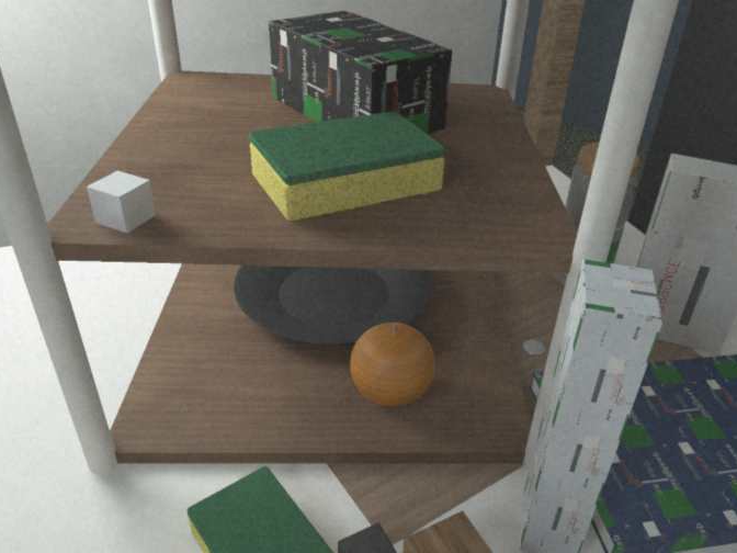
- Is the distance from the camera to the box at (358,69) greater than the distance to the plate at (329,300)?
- nope
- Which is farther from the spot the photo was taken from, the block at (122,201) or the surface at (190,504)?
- the surface at (190,504)
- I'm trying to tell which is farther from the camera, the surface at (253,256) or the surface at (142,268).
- the surface at (142,268)
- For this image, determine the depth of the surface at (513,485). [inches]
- 18.2 inches
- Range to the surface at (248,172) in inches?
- 17.6 inches
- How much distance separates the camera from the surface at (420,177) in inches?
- 16.4 inches
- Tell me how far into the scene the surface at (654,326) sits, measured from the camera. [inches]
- 11.8 inches
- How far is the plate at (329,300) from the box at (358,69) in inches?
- 9.0 inches
